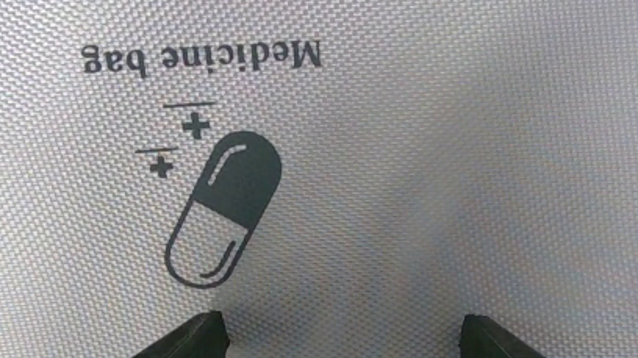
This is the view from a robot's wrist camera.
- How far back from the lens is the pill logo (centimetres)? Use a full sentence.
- The distance between the lens and the pill logo is 14.4 cm.
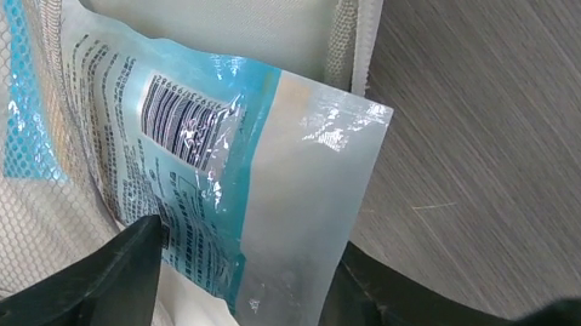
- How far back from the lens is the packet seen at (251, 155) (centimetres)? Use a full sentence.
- The distance between the lens and the packet seen at (251, 155) is 11.4 cm.
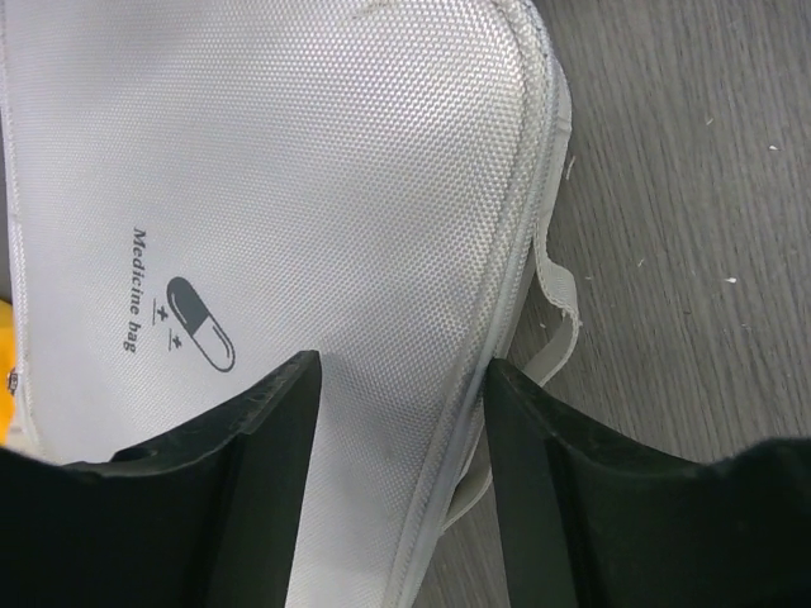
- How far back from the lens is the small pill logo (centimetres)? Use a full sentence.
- The distance between the lens and the small pill logo is 18.2 cm.
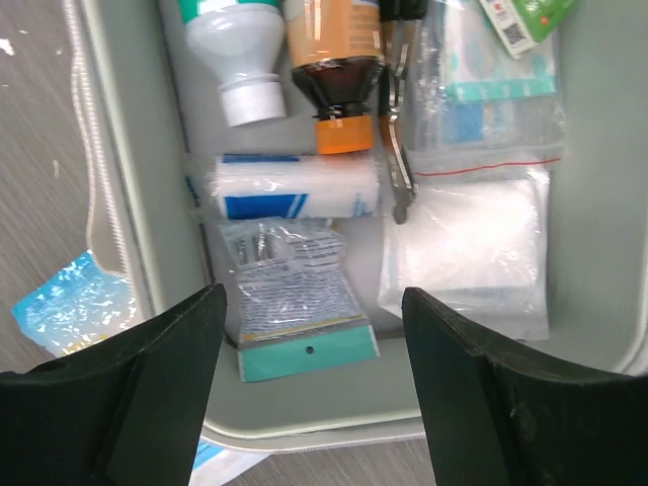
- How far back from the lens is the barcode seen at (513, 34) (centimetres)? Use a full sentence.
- The distance between the lens and the barcode seen at (513, 34) is 18.2 cm.
